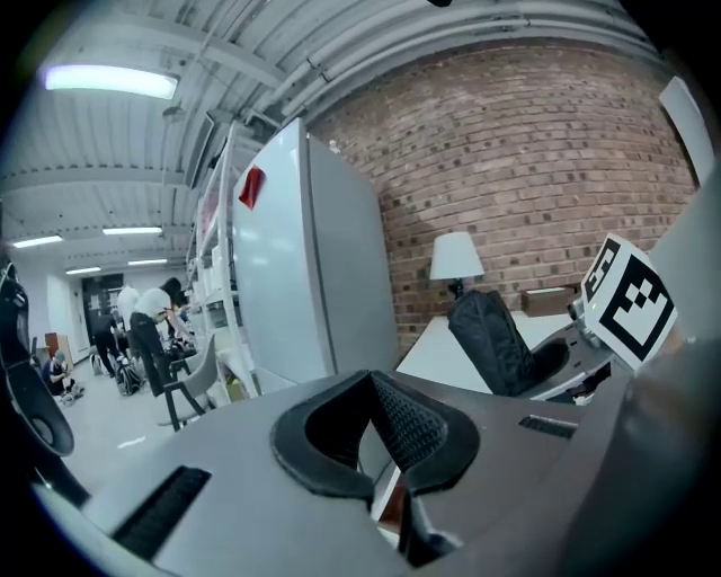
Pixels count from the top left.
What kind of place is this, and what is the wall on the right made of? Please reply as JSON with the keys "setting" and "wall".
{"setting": "indoor workspace", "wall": "brick"}
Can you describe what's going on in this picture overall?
This is a wide, fisheye view of an indoor workspace, with black gripper fingers in the foreground. A tall pale cabinet or fridge stands near the middle, beside a brick wall with a lamp and a dark bag in front of it. On the left, several people are gathered further back in the room under bright ceiling lights.
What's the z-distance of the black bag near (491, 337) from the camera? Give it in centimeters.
Estimated at 15 centimetres.
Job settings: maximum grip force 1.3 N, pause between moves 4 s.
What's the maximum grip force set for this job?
The maximum grip force is set to 1.3 N.
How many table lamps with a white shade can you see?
Just one.
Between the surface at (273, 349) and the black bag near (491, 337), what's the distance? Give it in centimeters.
Approximately 61 centimetres.
